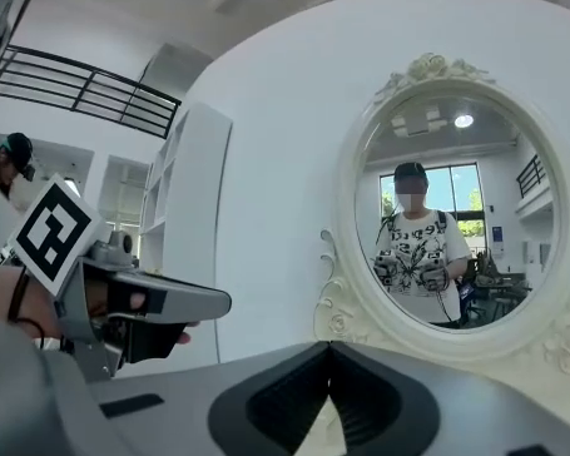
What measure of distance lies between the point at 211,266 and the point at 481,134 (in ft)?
3.70

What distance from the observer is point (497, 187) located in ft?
0.74

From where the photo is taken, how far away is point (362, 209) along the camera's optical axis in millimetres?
422

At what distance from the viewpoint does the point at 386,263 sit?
14.31 inches

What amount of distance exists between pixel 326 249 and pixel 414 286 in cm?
21.9

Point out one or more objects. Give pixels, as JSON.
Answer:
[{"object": "mirror", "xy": [457, 212]}]

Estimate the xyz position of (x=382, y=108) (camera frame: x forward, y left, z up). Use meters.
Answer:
(0.394, -0.227, 0.307)

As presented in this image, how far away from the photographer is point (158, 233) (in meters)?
1.17

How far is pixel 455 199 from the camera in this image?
0.950 feet

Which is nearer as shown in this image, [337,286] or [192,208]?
[337,286]

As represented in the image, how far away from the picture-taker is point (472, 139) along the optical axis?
0.27m

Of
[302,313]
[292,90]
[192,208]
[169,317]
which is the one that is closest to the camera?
[169,317]

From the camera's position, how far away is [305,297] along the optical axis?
1.788 feet

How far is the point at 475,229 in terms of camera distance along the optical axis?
0.25 m

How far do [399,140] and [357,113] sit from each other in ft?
0.57

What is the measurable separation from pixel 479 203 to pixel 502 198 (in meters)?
0.05

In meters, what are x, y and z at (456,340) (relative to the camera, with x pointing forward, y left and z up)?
(0.219, -0.303, -0.204)

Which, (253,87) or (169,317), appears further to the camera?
(253,87)
